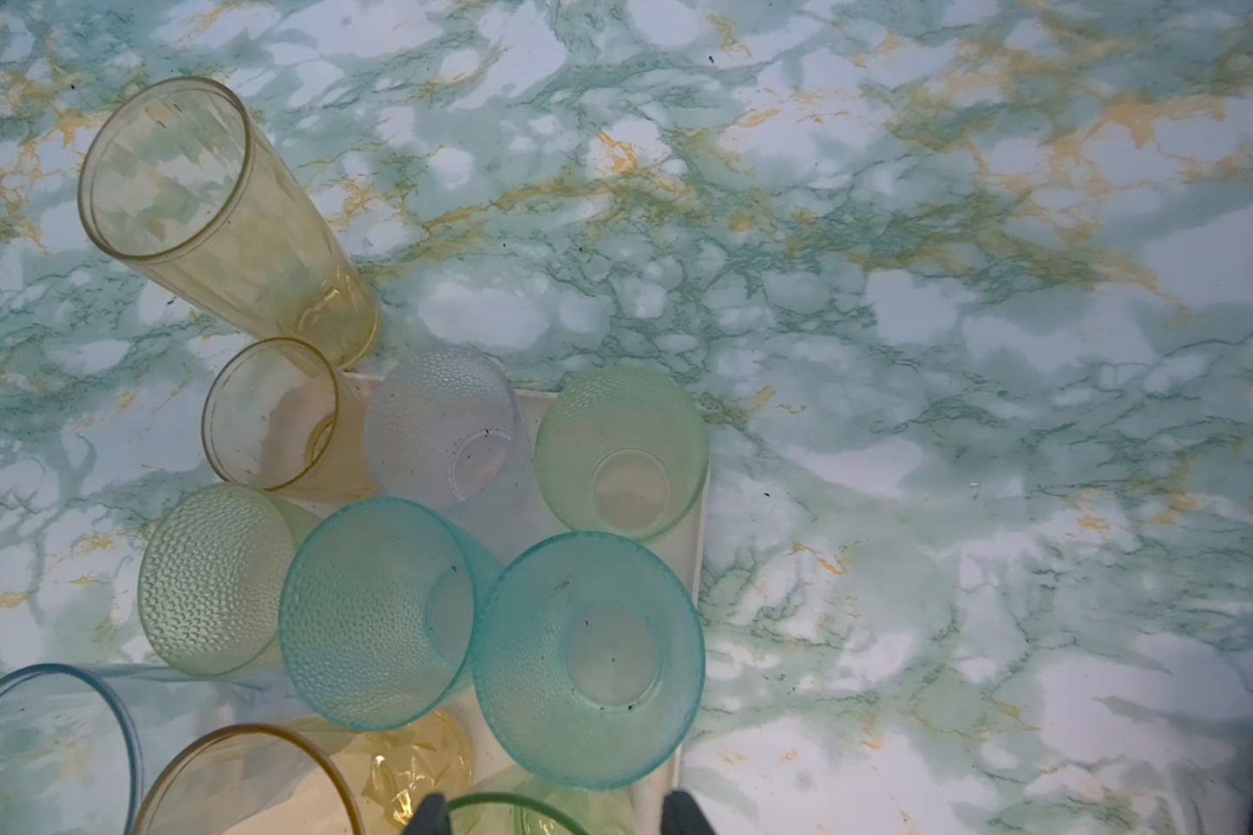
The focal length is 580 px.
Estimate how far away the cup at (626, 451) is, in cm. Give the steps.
Actual size ≈ 7.2 cm
Opposite edges: (537, 436), (707, 465)
Size in the image = √((707 − 537)² + (465 − 436)²) = 172 px
Distance from the camera = focal length × actual size / size in the image = 580 × 7.2 / 172 = 24.3 cm
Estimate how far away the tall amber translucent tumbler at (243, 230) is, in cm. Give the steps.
Actual size ≈ 7.4 cm
Opposite edges: (165, 286), (302, 189)
Size in the image = √((302 − 165)² + (286 − 189)²) = 168 px
Distance from the camera = focal length × actual size / size in the image = 580 × 7.4 / 168 = 25.5 cm
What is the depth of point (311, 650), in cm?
21.7
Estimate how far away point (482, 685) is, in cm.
20.2
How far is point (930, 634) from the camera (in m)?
0.28
